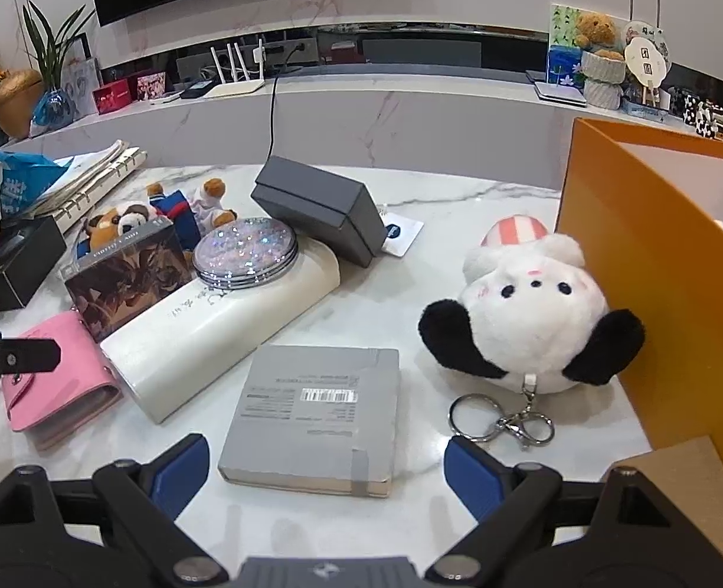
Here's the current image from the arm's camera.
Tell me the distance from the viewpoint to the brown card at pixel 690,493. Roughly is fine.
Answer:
0.12 meters.
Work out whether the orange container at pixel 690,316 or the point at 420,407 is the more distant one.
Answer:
The point at 420,407.
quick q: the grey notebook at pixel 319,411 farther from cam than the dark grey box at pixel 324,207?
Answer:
No.
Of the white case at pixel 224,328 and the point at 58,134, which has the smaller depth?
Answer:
The white case at pixel 224,328.
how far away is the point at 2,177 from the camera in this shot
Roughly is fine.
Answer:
0.34 meters.
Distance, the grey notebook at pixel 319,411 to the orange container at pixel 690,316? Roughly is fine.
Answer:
0.19 meters.
